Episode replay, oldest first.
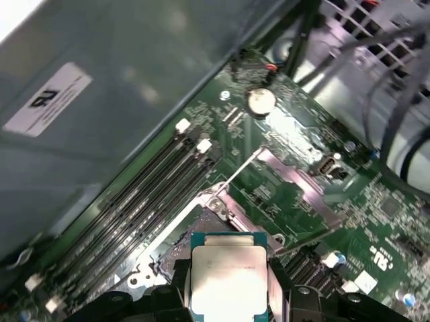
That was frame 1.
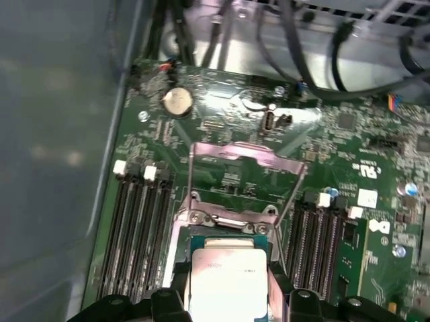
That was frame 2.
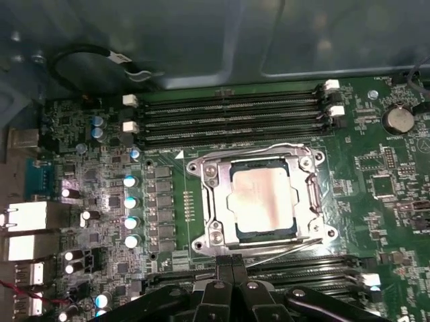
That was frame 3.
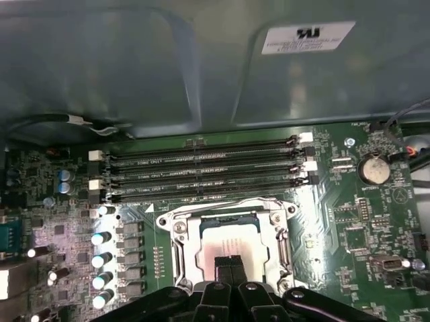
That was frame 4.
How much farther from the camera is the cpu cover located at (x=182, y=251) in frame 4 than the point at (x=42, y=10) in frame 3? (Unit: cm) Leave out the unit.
5.8
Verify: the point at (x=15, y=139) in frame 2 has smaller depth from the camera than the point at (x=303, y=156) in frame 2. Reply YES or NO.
YES
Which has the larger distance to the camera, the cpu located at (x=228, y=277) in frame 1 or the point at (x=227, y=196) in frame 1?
point at (x=227, y=196) in frame 1
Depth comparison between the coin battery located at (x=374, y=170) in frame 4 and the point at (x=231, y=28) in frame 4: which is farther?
coin battery located at (x=374, y=170) in frame 4
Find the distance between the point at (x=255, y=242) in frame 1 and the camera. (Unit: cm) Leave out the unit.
15.8
